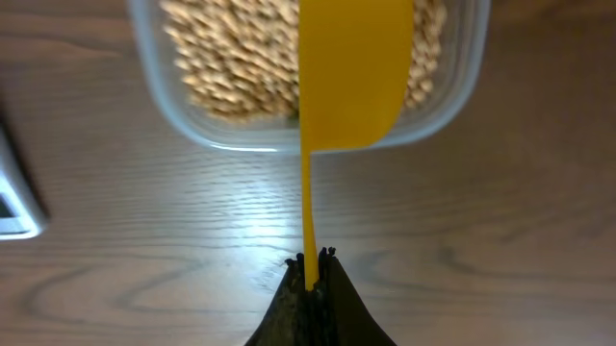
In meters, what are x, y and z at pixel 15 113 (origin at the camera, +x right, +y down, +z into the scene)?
(-0.216, -0.043, 0.231)

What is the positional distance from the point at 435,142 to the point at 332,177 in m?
0.08

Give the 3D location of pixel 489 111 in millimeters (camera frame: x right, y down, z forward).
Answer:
(136, -45, 229)

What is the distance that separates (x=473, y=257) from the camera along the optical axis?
0.28 metres

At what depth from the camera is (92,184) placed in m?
0.25

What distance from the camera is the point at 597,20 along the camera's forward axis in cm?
20.5

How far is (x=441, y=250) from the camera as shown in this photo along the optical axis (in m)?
0.28

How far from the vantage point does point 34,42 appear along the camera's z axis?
0.21 m

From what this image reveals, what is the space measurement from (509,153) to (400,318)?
0.19 m

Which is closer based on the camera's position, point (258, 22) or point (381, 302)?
point (258, 22)

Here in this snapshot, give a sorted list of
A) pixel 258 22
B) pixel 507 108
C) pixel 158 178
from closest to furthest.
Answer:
pixel 258 22 < pixel 507 108 < pixel 158 178

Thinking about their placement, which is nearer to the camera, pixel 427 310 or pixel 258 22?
pixel 258 22

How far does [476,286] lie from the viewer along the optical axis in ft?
0.97

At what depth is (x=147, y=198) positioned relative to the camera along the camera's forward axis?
0.847 feet

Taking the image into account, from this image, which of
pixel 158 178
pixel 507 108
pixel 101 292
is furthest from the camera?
pixel 101 292

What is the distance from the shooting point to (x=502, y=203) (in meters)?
0.26

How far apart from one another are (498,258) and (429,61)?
210mm

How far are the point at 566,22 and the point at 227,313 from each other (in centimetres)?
36.2

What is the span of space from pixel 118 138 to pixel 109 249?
0.356 feet

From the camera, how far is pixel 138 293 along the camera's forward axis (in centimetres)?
29.9

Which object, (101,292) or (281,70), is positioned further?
(101,292)

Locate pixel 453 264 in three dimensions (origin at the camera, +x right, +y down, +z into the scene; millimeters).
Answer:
(136, 86, 284)

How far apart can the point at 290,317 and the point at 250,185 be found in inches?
7.74
